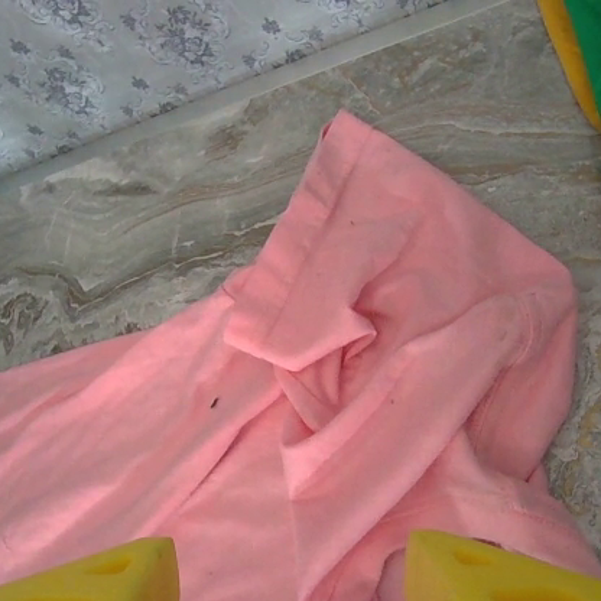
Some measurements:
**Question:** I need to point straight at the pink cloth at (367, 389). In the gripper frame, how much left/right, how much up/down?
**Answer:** 3.7 cm right and 5.4 cm down

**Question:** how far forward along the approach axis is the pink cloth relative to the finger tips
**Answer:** 15.3 cm

